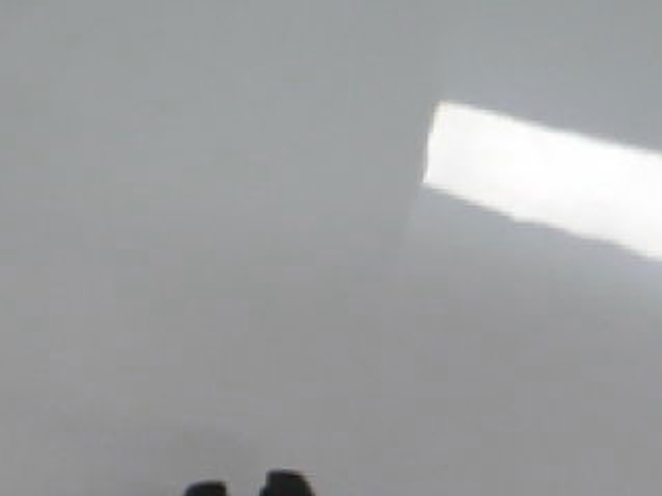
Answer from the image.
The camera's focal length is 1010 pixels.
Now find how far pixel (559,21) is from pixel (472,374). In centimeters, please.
5.7
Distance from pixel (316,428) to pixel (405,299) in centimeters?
2.2
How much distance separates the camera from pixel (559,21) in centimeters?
15.8
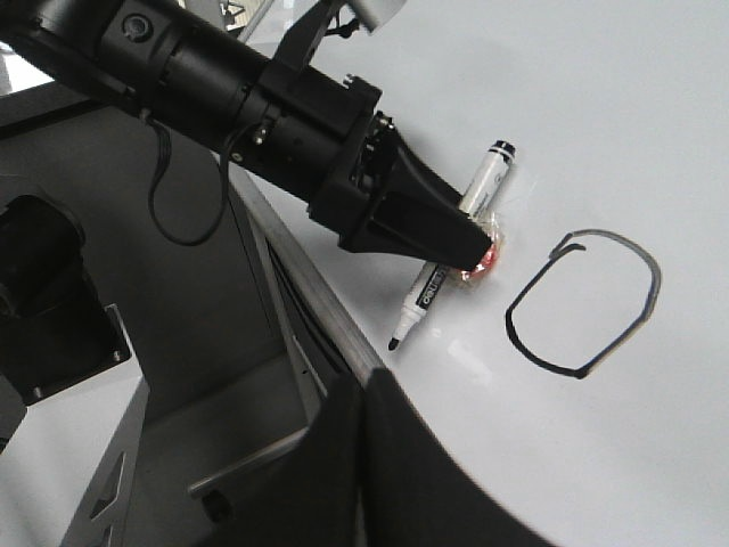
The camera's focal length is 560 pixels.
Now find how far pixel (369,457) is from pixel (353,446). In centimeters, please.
0.7
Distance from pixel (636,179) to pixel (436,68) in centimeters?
18.4
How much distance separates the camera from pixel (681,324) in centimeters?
25.3
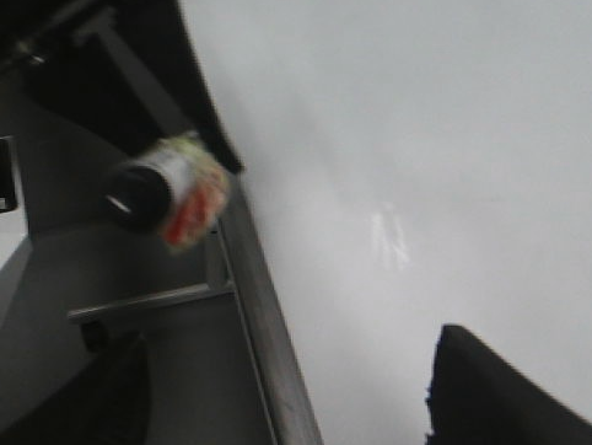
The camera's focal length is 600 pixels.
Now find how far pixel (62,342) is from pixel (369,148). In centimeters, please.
114.9
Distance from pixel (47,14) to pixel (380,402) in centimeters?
21.5
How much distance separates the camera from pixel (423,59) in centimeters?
34.2
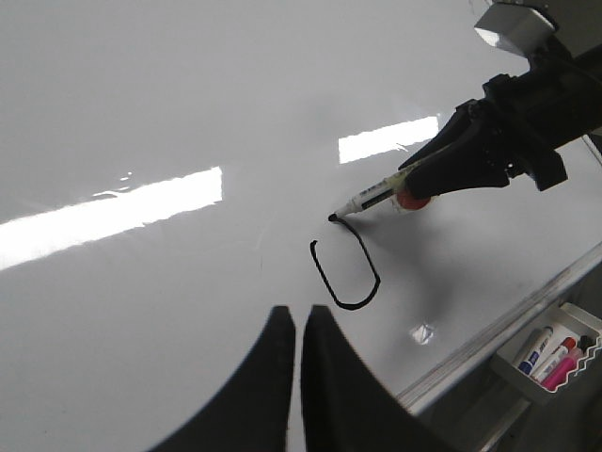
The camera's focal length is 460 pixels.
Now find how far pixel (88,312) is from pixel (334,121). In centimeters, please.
27.2
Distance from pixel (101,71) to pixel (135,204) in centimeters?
10.2
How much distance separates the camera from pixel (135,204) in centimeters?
29.9
